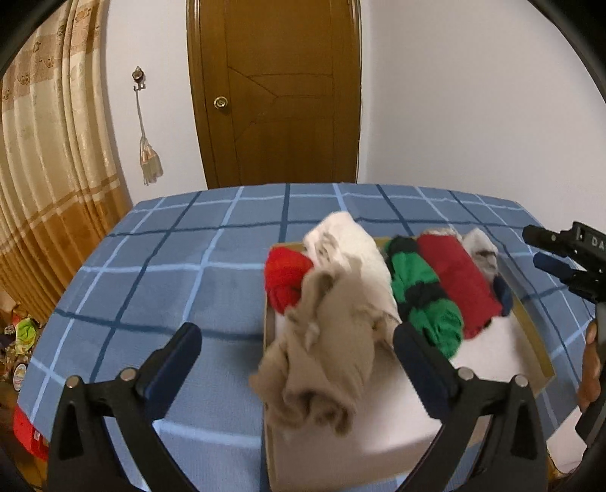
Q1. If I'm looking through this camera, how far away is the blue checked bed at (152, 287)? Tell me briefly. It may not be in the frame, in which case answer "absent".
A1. I'd say 27.1 centimetres.

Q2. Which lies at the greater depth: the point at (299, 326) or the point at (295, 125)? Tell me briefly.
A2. The point at (295, 125).

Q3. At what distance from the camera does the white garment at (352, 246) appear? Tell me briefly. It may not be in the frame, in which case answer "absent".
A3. 22.7 centimetres or so.

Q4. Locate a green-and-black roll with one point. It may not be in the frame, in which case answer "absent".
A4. (420, 287)

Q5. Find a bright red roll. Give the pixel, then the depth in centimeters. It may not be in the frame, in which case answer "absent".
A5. (284, 280), 21.6 centimetres

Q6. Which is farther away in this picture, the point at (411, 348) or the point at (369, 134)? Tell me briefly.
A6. The point at (369, 134) is more distant.

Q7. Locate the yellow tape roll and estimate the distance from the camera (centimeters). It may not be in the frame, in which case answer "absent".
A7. absent

